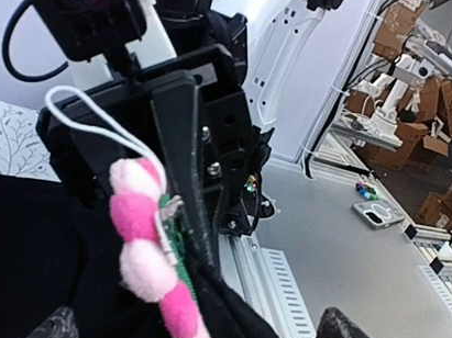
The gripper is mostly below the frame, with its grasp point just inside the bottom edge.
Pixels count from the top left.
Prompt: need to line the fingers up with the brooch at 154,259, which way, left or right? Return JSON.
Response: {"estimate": "left"}

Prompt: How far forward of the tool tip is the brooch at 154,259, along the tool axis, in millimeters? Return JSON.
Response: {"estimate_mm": 9}

